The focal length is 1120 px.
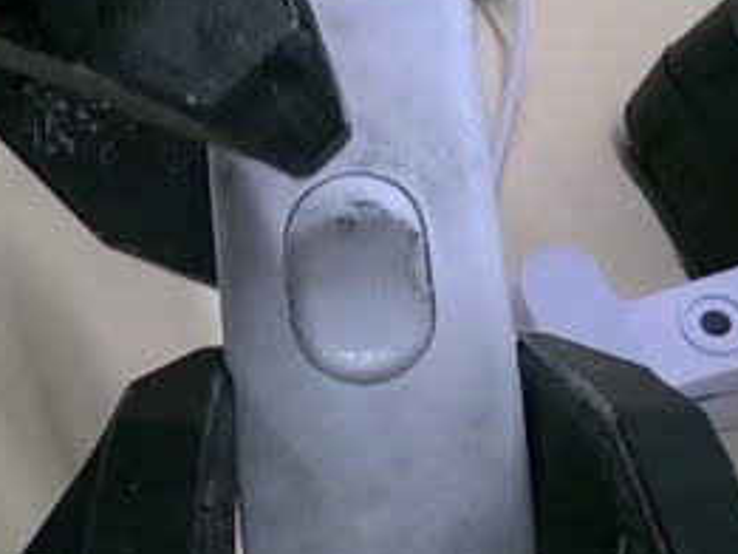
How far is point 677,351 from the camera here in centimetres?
28.9

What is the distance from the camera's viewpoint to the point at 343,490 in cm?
9.2

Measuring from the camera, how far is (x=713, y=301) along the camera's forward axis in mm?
298

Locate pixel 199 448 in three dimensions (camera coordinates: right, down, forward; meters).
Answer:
(-0.012, 0.012, 0.076)

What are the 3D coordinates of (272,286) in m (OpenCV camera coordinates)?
(-0.008, 0.001, 0.092)

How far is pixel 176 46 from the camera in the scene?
87mm

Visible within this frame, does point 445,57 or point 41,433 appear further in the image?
point 41,433

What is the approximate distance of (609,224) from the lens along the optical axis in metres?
0.37

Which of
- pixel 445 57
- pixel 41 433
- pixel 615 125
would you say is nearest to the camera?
pixel 445 57

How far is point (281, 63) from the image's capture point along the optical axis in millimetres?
92

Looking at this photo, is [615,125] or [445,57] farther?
[615,125]

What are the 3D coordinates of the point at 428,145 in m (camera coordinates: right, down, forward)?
(0.005, -0.011, 0.094)

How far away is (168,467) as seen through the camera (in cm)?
7.4

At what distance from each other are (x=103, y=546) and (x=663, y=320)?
24.3 cm

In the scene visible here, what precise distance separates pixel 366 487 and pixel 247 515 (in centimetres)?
1.0

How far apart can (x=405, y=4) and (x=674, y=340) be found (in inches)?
8.43

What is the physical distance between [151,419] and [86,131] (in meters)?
0.06

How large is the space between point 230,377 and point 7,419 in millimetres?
131

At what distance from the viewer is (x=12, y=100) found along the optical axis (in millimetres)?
130

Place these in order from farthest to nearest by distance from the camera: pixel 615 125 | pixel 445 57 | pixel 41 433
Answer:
1. pixel 615 125
2. pixel 41 433
3. pixel 445 57

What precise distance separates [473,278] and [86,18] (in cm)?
3.7

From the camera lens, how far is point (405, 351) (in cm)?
9.3
